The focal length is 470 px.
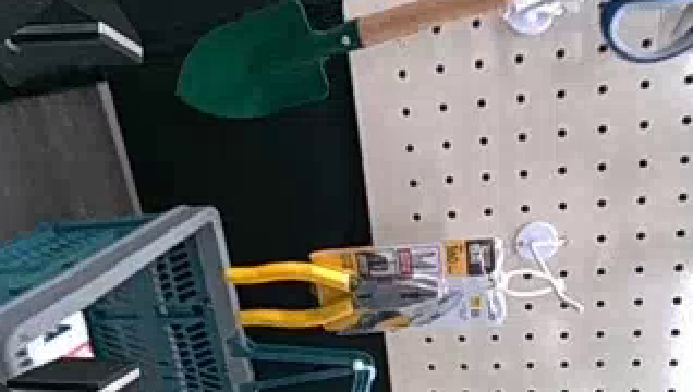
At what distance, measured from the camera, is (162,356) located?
16.64 inches

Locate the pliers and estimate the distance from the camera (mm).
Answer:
(332,279), 341 mm

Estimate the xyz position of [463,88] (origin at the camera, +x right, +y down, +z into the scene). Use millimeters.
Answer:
(90, -83, 364)

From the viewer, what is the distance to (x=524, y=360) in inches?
16.11

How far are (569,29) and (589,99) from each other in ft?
0.173

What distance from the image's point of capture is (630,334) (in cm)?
38.4

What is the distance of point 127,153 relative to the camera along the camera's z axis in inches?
19.62

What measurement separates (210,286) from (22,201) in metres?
0.163

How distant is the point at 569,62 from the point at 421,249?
0.176 metres

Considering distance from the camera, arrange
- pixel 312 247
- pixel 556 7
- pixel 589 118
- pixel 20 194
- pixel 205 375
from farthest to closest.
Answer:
pixel 312 247
pixel 205 375
pixel 20 194
pixel 589 118
pixel 556 7

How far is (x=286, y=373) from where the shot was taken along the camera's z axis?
1.588 feet

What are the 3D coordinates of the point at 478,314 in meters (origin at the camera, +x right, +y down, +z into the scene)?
(0.096, 0.087, 0.338)

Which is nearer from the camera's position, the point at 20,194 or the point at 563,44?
the point at 563,44

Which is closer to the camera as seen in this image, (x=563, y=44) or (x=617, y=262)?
(x=563, y=44)

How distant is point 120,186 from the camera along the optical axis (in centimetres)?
49.8

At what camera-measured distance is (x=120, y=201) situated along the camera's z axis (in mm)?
495

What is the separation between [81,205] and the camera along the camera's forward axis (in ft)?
1.450

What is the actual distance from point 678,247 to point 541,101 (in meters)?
0.159
